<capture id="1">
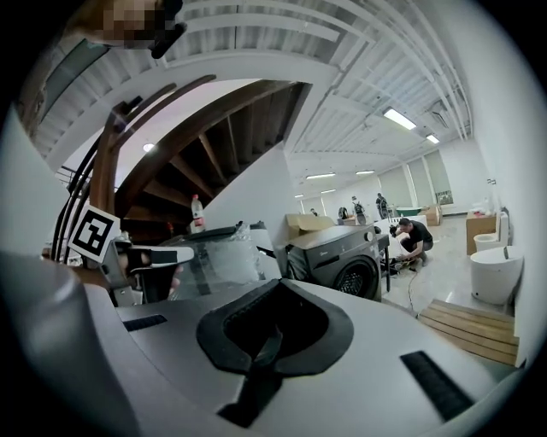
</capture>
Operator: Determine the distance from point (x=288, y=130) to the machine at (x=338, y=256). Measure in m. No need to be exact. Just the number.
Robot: 2.0
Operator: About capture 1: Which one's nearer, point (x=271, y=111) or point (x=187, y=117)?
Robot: point (x=187, y=117)
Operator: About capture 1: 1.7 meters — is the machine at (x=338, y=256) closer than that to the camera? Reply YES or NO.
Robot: YES
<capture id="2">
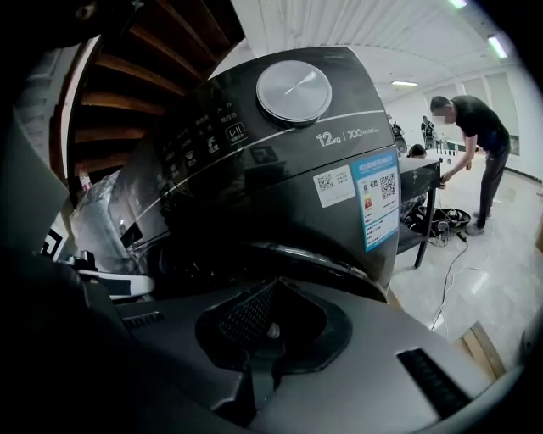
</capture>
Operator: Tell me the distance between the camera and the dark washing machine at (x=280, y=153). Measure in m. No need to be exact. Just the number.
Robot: 0.1
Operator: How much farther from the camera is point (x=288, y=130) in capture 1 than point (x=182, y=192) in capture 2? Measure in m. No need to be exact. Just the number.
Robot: 1.7
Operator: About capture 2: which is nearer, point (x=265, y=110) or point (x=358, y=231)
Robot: point (x=265, y=110)
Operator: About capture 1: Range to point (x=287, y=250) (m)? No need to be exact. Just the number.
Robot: 1.1
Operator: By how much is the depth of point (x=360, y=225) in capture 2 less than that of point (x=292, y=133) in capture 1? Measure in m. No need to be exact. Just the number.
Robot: 1.7
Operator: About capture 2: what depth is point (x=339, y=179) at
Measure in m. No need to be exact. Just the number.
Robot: 0.1
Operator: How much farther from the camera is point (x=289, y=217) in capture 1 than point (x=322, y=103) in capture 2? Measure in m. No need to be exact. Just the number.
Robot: 2.0
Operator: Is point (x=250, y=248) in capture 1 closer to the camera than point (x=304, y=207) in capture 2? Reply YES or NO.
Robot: NO
